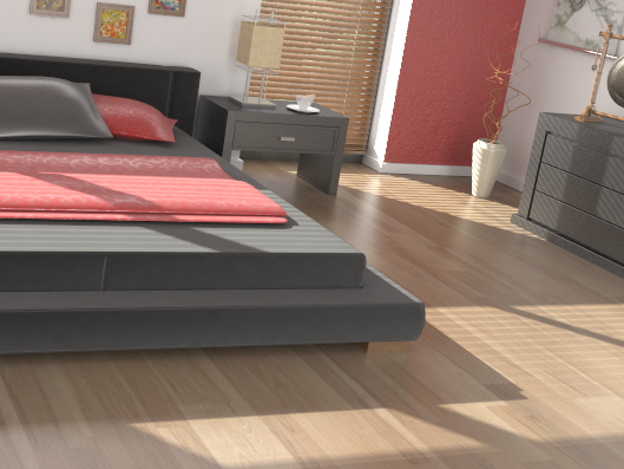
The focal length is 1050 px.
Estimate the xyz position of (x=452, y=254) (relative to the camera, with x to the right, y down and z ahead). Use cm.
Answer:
(64, 9, 491)

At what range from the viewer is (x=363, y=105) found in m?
6.47

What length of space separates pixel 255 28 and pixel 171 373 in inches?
103

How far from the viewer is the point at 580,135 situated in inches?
207

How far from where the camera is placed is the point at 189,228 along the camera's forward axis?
356cm

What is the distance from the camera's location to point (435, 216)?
5.56 meters

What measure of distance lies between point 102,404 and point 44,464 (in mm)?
374

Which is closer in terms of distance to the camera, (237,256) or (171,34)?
(237,256)

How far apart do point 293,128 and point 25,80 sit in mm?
1488

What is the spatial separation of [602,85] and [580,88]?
0.55ft

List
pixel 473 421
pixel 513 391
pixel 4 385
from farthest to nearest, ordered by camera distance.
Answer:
pixel 513 391
pixel 473 421
pixel 4 385

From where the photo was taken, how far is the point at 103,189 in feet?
12.0

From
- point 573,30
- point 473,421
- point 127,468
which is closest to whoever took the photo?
point 127,468

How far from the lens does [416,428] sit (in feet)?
10.1

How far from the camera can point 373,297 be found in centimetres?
356

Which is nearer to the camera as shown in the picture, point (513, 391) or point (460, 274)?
point (513, 391)

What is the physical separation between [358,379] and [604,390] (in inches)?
34.4

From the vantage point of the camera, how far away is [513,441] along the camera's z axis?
3.12m

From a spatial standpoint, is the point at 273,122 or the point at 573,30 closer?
the point at 273,122

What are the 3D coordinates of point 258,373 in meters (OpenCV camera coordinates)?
(-0.17, 0.43, 3.26)

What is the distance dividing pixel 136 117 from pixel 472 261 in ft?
5.48

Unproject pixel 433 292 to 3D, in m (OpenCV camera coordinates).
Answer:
(0.49, 0.23, 4.33)

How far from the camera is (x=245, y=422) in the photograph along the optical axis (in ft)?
9.62
